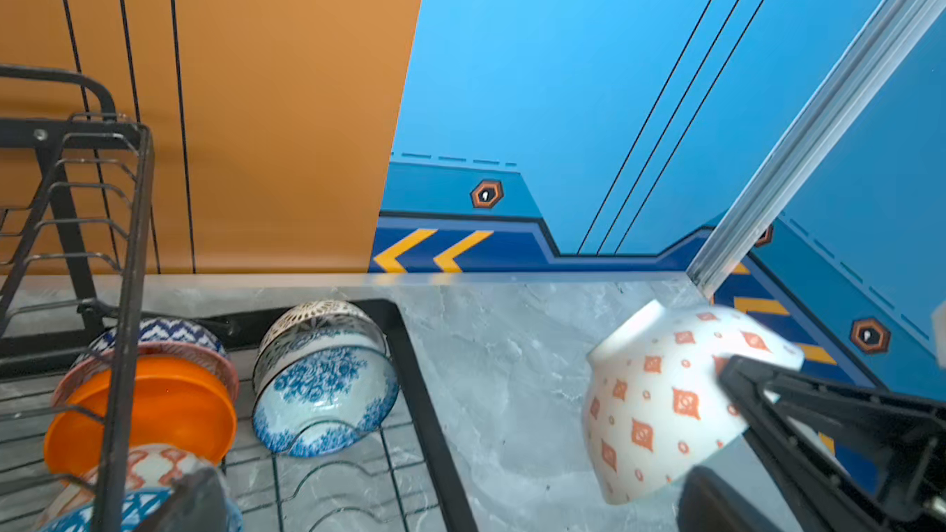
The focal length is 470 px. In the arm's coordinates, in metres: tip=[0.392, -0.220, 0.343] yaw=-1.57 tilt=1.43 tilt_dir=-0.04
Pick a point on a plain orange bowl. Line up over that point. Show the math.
Plain orange bowl: at (181, 402)
Where the gripper would land: below the image
Error right in the image: about -0.126 m
Error up in the image: about 0.156 m
Image right, in the arm's axes = (cos(yaw), sin(yaw)) = (cos(-1.57), sin(-1.57)) = (0.001, -1.000)
Image up, in the arm's axes = (-sin(yaw), cos(yaw)) = (1.000, 0.001)
Move = error right * image right + error up * image up = -0.126 * (0.001, -1.000) + 0.156 * (1.000, 0.001) = (0.156, 0.126) m
Target = tip + move = (0.392, -0.220) + (0.156, 0.126) = (0.548, -0.094) m
Distance to move = sqrt(0.156^2 + 0.126^2) = 0.201 m
Lined up already (within 0.02 m)? 0.201 >= 0.02, so no
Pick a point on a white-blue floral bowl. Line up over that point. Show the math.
White-blue floral bowl: at (330, 399)
Where the gripper would land: below the image
Error right in the image: about -0.028 m
Error up in the image: about 0.223 m
Image right, in the arm's axes = (cos(yaw), sin(yaw)) = (cos(-1.57), sin(-1.57)) = (0.001, -1.000)
Image up, in the arm's axes = (-sin(yaw), cos(yaw)) = (1.000, 0.001)
Move = error right * image right + error up * image up = -0.028 * (0.001, -1.000) + 0.223 * (1.000, 0.001) = (0.223, 0.028) m
Target = tip + move = (0.392, -0.220) + (0.223, 0.028) = (0.615, -0.192) m
Distance to move = sqrt(0.223^2 + 0.028^2) = 0.225 m
Lined up already (within 0.02 m)? 0.225 >= 0.02, so no
